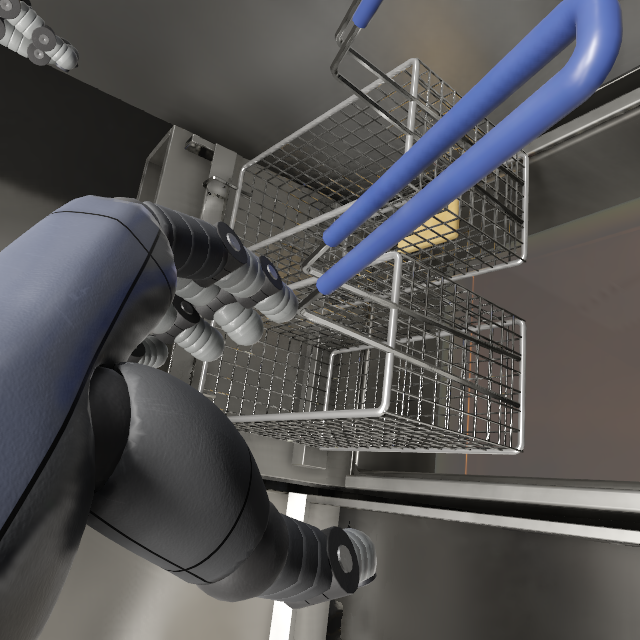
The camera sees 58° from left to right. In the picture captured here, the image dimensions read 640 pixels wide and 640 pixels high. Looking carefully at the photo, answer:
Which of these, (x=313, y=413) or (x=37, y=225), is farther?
(x=313, y=413)

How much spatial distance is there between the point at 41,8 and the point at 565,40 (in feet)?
2.148

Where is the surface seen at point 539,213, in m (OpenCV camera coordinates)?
(0.319, -0.155, 0.833)

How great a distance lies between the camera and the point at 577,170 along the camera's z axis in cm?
72.5

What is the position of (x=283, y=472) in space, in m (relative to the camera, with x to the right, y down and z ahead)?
(-0.050, 0.208, 0.781)

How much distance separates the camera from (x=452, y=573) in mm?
698

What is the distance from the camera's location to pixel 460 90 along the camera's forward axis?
681 millimetres

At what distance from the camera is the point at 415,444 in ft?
2.017

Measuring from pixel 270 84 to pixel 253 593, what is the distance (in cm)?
69.1

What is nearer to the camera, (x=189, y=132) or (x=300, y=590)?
(x=300, y=590)

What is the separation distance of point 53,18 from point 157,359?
2.024 ft

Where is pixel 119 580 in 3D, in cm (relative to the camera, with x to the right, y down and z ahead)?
(-25.0, 32.4, 71.4)

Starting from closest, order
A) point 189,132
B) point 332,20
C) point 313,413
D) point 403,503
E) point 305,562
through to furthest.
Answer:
1. point 305,562
2. point 313,413
3. point 332,20
4. point 189,132
5. point 403,503

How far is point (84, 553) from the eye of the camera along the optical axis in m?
0.697

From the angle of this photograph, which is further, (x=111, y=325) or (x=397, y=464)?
(x=397, y=464)

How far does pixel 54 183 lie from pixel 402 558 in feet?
2.555

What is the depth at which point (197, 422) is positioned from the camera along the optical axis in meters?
0.101

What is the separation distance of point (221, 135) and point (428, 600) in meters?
0.684

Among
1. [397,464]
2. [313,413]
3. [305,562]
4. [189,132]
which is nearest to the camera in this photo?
[305,562]

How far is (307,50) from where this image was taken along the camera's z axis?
651 mm

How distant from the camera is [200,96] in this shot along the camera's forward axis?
75.1cm

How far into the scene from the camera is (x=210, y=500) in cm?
10.2

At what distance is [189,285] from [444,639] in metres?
0.650
